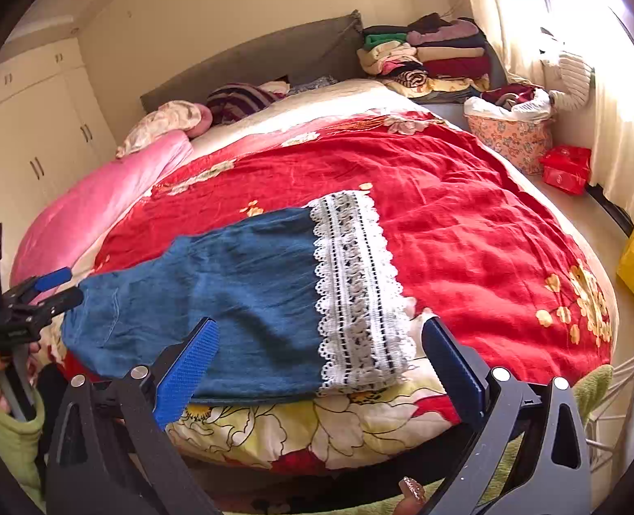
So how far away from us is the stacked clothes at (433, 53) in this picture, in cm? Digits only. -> 108.0
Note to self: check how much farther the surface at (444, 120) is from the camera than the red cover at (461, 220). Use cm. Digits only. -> 20.8
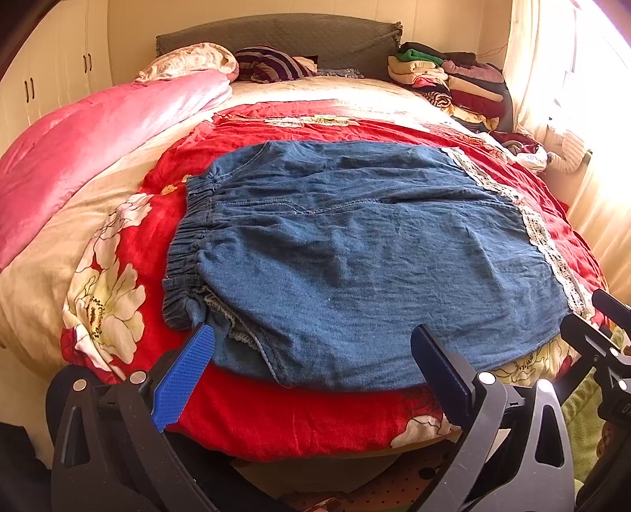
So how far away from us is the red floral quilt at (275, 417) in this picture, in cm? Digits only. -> 14.2
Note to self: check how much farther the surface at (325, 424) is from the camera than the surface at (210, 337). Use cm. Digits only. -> 3.7
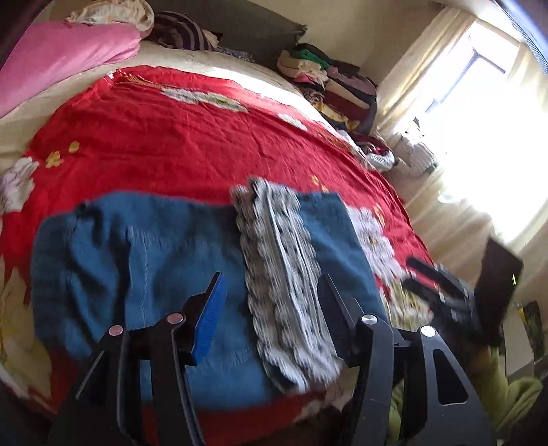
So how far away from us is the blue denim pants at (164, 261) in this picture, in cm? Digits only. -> 13.2
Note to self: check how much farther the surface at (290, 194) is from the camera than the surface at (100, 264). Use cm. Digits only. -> 13.5
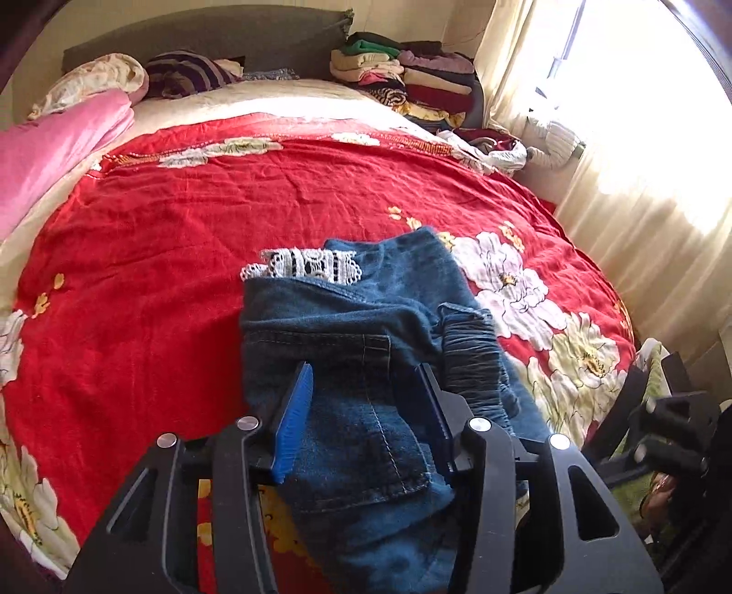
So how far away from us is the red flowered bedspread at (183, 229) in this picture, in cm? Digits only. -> 22.4
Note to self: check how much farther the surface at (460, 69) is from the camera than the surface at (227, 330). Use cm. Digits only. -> 114.1
